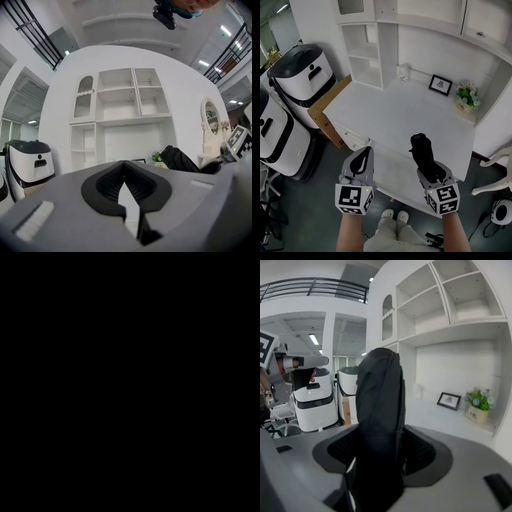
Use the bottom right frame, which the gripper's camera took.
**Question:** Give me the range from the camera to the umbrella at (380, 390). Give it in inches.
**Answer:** 3.9 inches

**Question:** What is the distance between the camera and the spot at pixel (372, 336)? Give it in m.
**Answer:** 1.509 meters

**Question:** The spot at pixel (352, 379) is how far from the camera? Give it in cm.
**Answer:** 111.6 centimeters

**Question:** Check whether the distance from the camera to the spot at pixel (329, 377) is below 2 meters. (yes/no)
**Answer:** yes

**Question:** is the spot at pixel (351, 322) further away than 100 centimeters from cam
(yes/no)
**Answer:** yes

